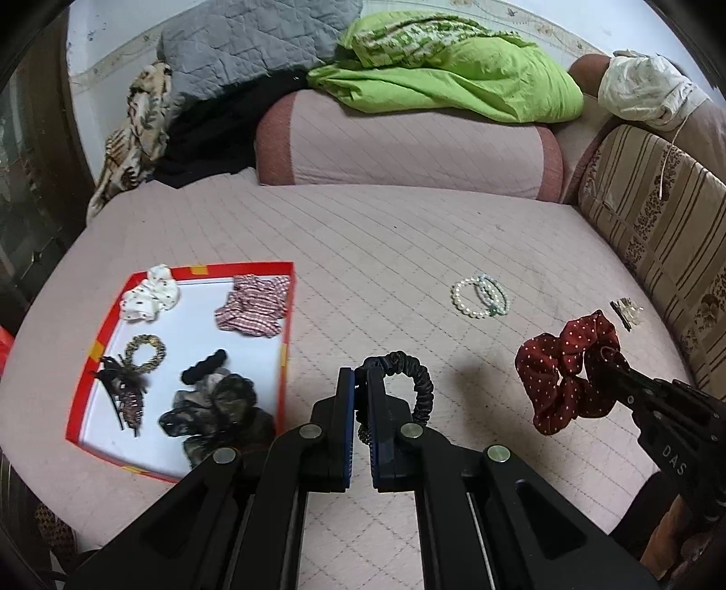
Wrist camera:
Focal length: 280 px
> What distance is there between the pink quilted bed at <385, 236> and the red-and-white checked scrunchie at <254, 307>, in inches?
9.2in
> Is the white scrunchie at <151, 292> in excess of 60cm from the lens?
nope
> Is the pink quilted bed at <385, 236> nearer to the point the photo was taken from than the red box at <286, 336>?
nope
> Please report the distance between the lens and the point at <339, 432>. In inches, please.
3.0in
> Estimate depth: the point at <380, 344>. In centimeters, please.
29.8cm
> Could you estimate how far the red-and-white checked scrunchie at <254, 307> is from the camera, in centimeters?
28.7cm
